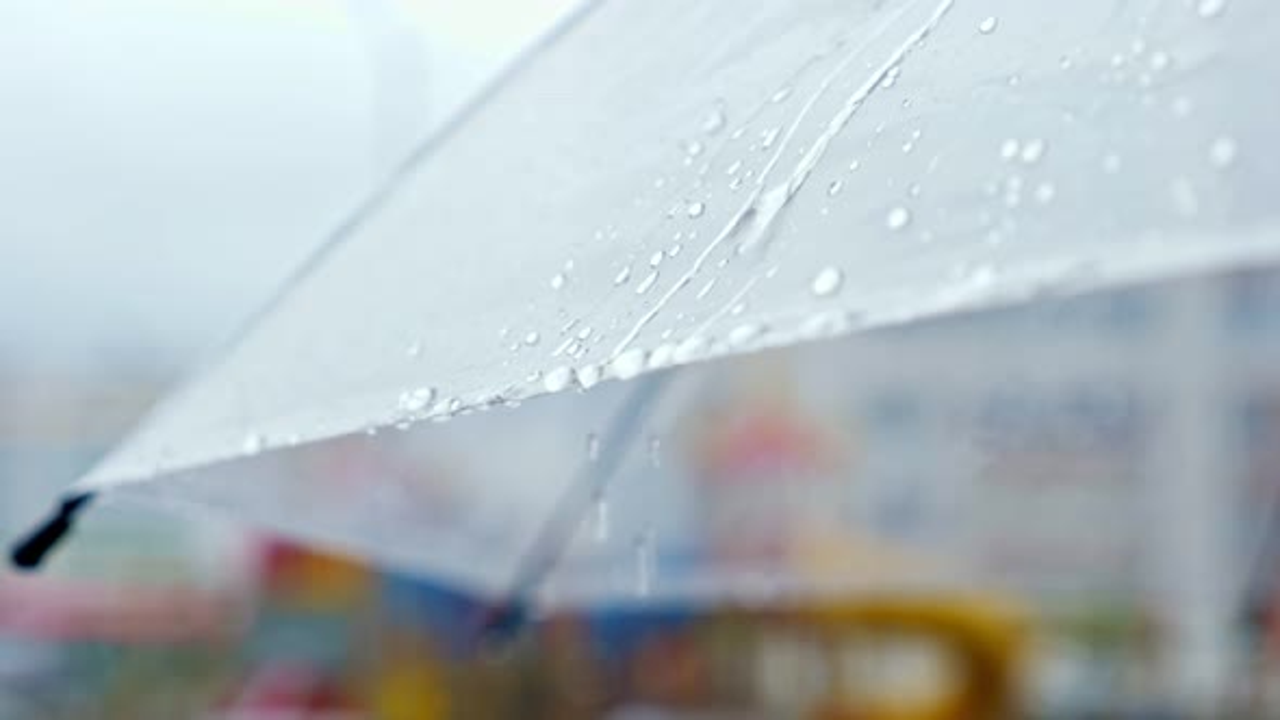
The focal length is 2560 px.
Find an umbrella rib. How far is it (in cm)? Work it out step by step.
Position in the image: (580, 495)
Edges: (502, 616), (660, 374)
Size in pixels = sqrt((660 - 502)^2 + (616 - 374)^2) = 289 px
Real size ≈ 8.0 cm
Depth = focal length * real size / size in pixels = 2560 * 8.0 / 289 = 70.9 cm
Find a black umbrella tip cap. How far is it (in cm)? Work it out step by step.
Position in the image: (48, 532)
Edges: (16, 567), (87, 493)
Size in pixels = sqrt((87 - 16)^2 + (567 - 493)^2) = 103 px
Real size ≈ 2.1 cm
Depth = focal length * real size / size in pixels = 2560 * 2.1 / 103 = 52.2 cm
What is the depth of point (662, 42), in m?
0.487
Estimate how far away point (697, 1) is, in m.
0.491
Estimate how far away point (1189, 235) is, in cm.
35.2
